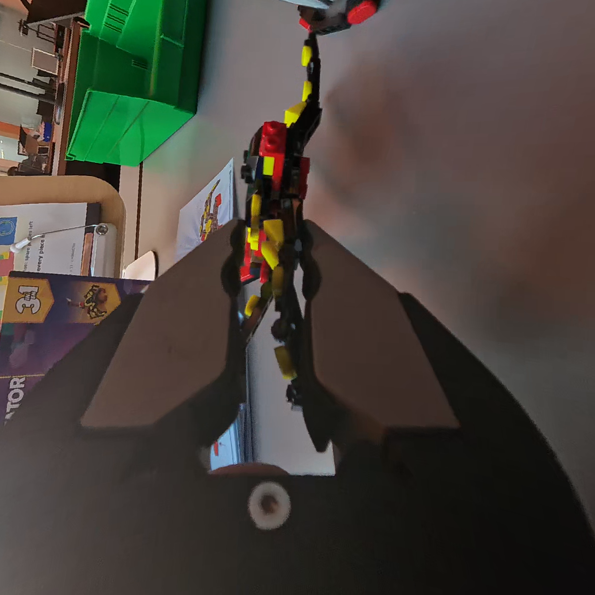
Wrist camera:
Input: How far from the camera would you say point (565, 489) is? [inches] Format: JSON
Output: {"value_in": 2.5}
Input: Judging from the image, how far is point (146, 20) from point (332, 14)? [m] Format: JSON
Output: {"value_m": 0.422}
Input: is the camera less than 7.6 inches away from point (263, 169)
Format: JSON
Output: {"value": true}
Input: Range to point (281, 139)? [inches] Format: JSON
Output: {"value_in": 4.5}
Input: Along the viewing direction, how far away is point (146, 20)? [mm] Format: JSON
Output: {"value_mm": 448}
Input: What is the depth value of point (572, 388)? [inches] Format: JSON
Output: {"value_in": 4.2}
